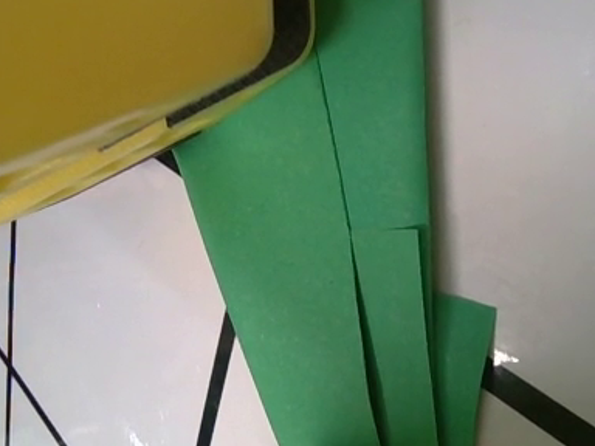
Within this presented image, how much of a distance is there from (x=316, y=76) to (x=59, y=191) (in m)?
0.043

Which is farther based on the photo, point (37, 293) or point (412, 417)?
point (37, 293)

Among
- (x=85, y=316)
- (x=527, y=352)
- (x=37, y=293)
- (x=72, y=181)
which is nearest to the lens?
(x=527, y=352)

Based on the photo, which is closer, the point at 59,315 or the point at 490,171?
the point at 490,171

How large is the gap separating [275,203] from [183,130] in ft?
0.055

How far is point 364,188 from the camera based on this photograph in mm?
80

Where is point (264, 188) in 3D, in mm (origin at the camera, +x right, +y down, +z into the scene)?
(-5, -5, 93)

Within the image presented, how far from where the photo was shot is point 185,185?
4.51 inches

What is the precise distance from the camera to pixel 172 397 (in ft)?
0.411

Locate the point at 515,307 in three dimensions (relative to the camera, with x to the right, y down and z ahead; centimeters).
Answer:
(2.5, 1.0, 6.9)

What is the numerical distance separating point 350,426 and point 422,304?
23 millimetres

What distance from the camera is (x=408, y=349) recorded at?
0.255 feet

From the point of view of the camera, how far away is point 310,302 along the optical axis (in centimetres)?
8.9

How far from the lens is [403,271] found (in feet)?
0.253

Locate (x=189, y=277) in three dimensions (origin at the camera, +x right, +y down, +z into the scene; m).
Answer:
(-0.020, 0.011, 0.116)

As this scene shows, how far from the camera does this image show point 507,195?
6.9cm

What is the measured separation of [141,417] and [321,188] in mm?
81

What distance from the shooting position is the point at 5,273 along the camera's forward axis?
192 mm

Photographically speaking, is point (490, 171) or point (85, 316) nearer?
point (490, 171)

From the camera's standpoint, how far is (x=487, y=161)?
0.231 ft

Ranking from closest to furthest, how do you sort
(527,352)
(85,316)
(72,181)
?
(527,352) < (72,181) < (85,316)

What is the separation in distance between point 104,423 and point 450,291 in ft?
0.362
